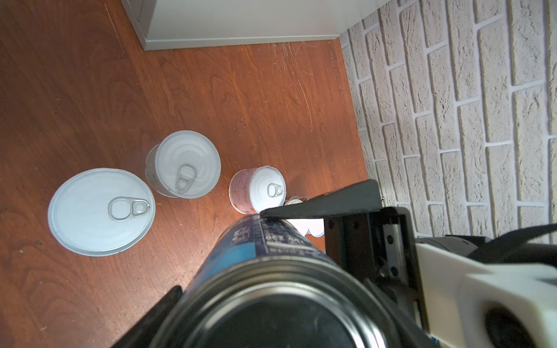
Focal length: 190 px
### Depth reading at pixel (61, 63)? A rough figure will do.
8 inches

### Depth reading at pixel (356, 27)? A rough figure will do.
24 inches

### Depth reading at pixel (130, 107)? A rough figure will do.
10 inches

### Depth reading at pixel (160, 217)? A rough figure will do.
10 inches

